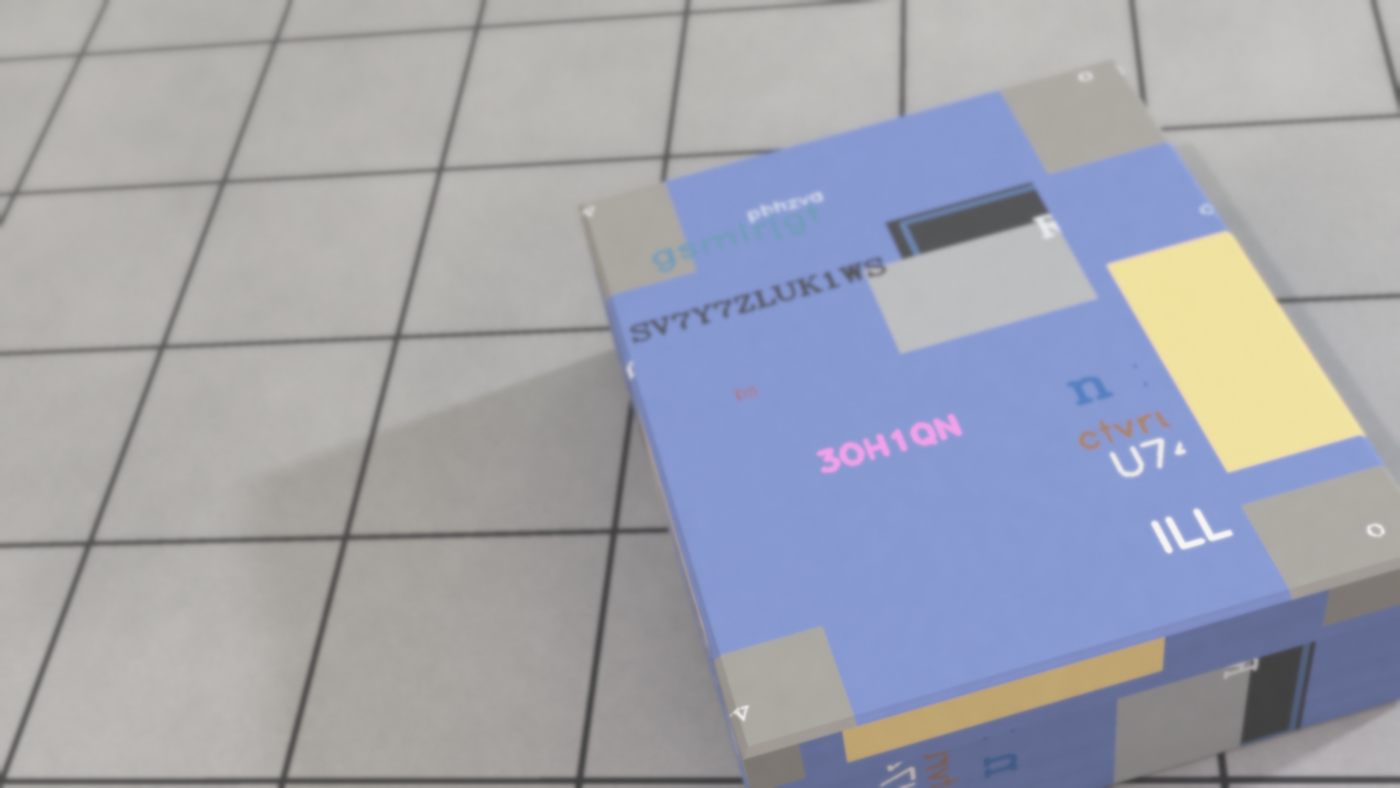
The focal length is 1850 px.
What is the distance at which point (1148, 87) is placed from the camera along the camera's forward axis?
281 mm

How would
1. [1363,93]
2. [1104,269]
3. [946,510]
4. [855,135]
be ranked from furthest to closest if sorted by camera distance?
[1363,93]
[855,135]
[1104,269]
[946,510]

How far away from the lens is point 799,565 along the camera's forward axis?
0.644 ft

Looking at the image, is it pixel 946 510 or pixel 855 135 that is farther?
pixel 855 135

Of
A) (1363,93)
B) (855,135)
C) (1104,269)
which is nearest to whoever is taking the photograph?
(1104,269)

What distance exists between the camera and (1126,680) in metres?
0.189

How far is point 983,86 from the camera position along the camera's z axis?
0.287 metres

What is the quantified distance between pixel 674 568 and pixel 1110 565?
0.206 feet

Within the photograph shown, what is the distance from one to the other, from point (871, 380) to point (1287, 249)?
77 mm

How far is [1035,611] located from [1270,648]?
0.025 meters

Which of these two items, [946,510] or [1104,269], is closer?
[946,510]

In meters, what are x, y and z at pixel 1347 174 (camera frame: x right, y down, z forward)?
(0.092, -0.031, 0.263)

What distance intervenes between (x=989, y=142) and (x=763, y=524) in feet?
0.215

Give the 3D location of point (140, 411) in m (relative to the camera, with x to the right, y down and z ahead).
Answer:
(-0.080, 0.003, 0.266)

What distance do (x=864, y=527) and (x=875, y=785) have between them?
1.07 inches

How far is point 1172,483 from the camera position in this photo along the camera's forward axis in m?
0.196

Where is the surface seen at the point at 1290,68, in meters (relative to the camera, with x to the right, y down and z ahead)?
(0.089, -0.049, 0.279)

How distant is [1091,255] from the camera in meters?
0.220

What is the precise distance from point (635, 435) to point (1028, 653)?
79 mm

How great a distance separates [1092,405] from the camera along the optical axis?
20.5 cm

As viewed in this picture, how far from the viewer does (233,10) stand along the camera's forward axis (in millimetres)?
330

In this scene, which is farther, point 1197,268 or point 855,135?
point 855,135

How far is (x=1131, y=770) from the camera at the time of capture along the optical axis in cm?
20.3
